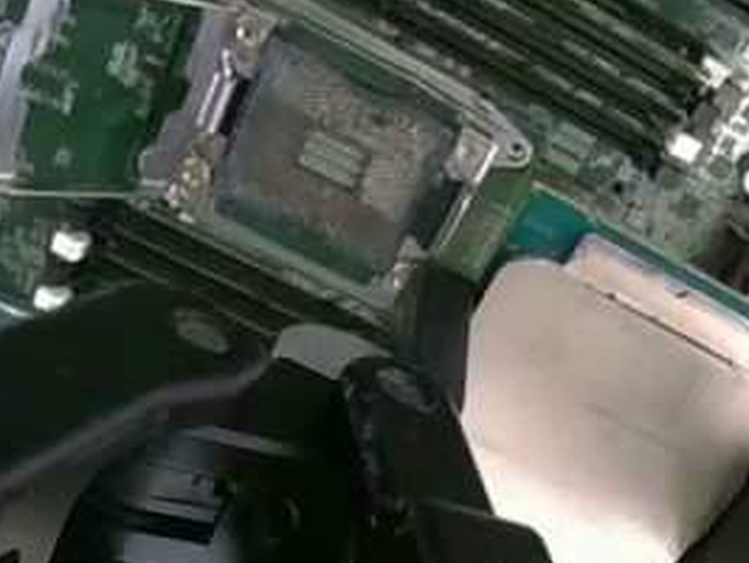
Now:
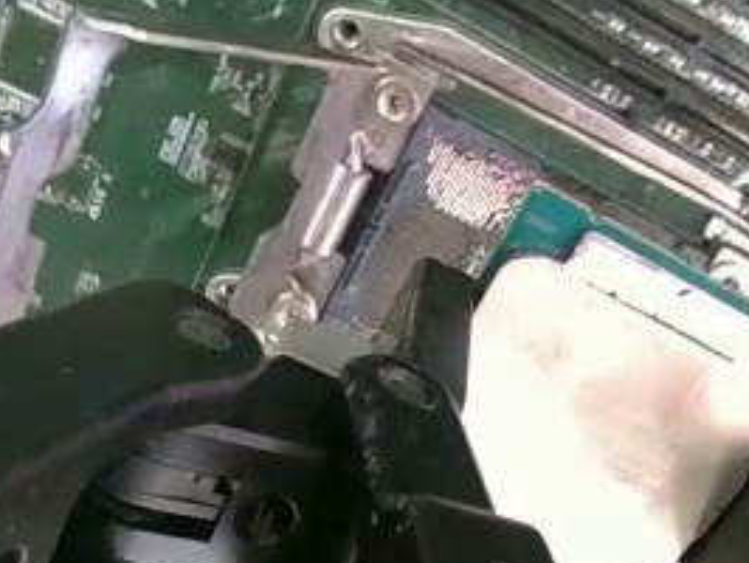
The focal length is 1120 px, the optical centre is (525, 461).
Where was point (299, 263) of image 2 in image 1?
[196, 138]
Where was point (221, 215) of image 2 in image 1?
[146, 109]
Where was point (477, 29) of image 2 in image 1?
out of view
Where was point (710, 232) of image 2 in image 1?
[459, 118]
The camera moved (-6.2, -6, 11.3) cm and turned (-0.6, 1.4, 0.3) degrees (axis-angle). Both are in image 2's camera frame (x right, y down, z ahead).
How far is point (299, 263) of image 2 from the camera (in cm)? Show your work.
Same point in image 1: (196, 138)
Lens distortion: small
Without the rotation = (196, 138) rotated by (0.6, -1.4, -0.3) degrees = (163, 125)
Parallax in y = 125 − 263 = -138 px
Pixels from centre = 125 − 461 = -336 px
Depth = (focal length × move down − pixels from centre × move ahead) ÷ parallax = (1120 × (-6) − (-336) × 11.3) ÷ (-138) = (-6720 − (-3796.8)) ÷ (-138) = -2923.2 ÷ (-138) = 21.2 cm
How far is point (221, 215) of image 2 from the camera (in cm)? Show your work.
Same point in image 1: (146, 109)
Lens distortion: small
Without the rotation = (146, 109) rotated by (0.6, -1.4, -0.3) degrees = (112, 95)
Parallax in y = 95 − 215 = -120 px
Pixels from centre = 95 − 461 = -366 px
Depth = (focal length × move down − pixels from centre × move ahead) ÷ parallax = (1120 × (-6) − (-366) × 11.3) ÷ (-120) = (-6720 − (-4135.8)) ÷ (-120) = -2584.2 ÷ (-120) = 21.5 cm
